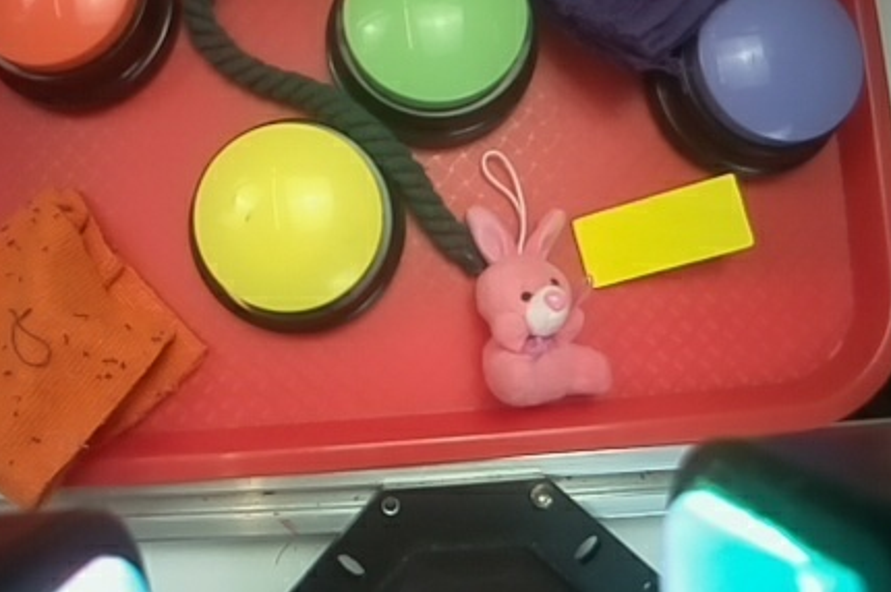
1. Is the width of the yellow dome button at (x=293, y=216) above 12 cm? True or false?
False
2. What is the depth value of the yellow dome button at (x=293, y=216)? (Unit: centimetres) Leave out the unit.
26.1
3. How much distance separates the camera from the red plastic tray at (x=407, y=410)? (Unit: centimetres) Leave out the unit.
29.4
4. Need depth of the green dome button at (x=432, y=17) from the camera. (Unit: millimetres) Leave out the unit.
265
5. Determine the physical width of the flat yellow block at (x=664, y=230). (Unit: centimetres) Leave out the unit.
3.2
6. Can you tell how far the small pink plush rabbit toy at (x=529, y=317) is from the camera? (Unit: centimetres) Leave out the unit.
26.0
